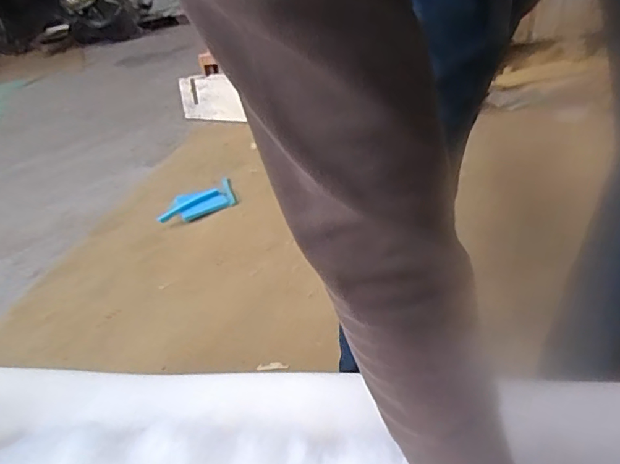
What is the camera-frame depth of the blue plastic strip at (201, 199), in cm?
170.2
